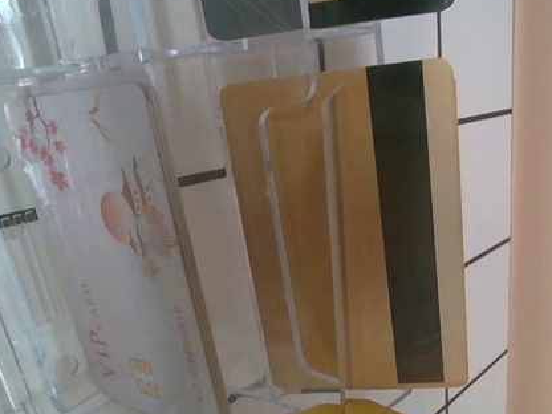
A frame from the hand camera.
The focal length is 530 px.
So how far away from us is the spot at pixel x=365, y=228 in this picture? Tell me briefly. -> About 12.0cm from the camera.
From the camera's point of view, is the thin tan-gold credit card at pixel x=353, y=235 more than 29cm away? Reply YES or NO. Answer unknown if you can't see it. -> NO.
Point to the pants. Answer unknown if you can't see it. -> unknown
